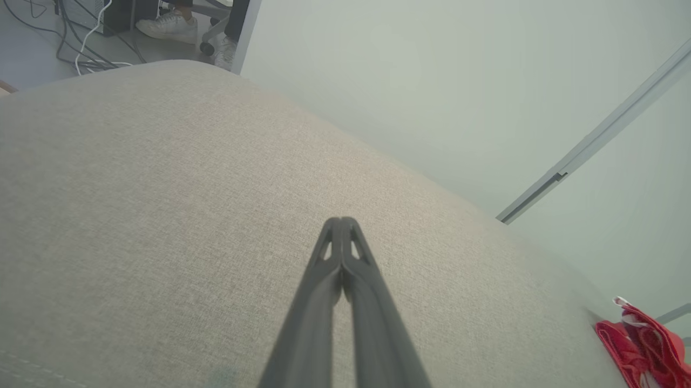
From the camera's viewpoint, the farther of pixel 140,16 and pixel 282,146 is pixel 140,16.
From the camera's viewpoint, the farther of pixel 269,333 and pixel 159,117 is pixel 159,117.
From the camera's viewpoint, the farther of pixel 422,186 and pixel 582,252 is pixel 582,252.
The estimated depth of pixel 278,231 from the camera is 241 mm.
